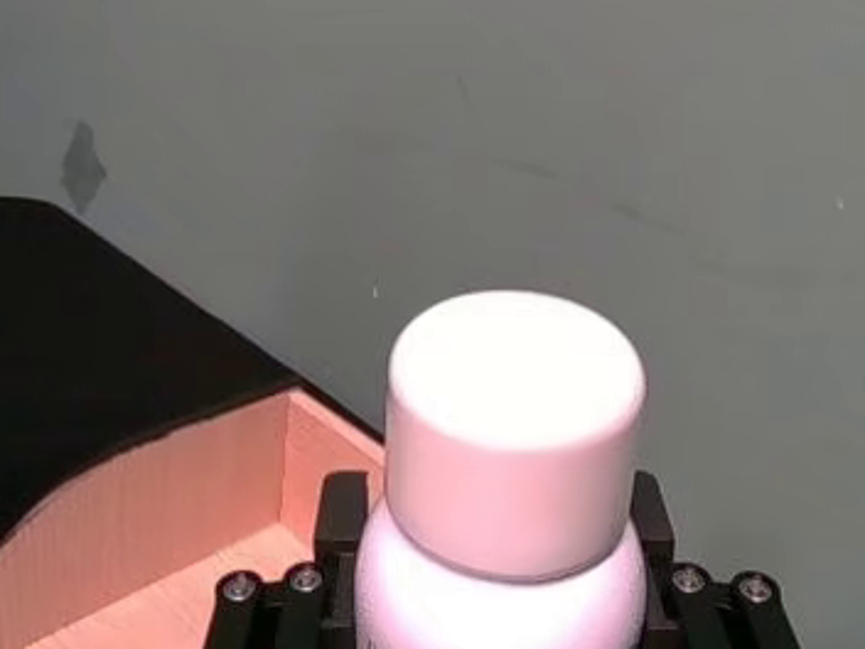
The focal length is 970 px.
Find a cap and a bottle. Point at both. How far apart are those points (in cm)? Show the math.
Cap: pixel (514, 389), depth ≈ 12.1 cm
Bottle: pixel (497, 578), depth ≈ 12.0 cm
Difference in the image plane ≈ 2.3 cm
Depth difference = 12.1 - 12.0 = 0.1 cm
Straight-line distance = sqrt(difference in the image plane^2 + depth difference^2) = sqrt(2.3^2 + 0.1^2) = 2.3 cm
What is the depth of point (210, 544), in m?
0.323
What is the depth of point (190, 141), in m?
0.656
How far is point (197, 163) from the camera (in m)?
0.656
